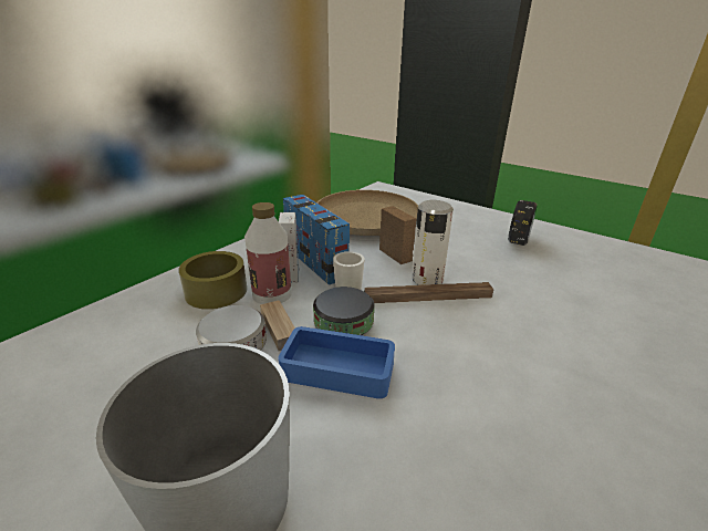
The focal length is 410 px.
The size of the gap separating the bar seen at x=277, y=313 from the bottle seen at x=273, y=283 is 17 mm.
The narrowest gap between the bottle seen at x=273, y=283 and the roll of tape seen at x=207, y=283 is 12 mm.
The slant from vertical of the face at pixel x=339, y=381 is 0 deg.
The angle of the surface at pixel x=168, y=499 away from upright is 3 deg.
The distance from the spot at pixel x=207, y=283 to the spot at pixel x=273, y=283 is 93 mm.
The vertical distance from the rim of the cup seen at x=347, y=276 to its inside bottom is 55 mm.
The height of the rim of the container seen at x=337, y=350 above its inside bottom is 24 mm.
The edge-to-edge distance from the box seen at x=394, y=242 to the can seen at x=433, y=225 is 38 mm.
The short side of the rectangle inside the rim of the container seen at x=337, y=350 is 55 mm.
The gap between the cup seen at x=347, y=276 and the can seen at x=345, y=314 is 18 mm.
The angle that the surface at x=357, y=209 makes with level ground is 0 deg.
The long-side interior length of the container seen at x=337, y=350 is 117 mm.
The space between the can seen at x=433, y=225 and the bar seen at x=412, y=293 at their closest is 11 mm.
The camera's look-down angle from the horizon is 30 deg.
